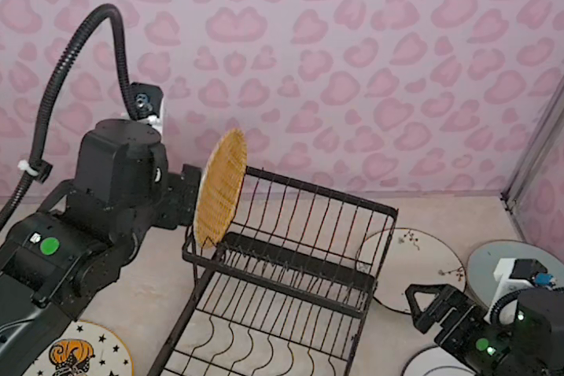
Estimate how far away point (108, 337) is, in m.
0.999
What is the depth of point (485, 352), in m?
0.662
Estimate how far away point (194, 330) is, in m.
1.019
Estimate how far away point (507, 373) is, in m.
0.632
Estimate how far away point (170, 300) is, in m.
1.075
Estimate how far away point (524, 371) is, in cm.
61.6
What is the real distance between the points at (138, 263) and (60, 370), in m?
0.258
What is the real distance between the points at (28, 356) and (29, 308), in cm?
4.5
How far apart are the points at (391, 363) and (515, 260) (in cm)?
32.2
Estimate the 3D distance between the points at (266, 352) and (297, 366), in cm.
5.6
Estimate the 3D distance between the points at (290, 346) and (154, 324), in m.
0.239
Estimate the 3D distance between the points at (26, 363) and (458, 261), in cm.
88.4
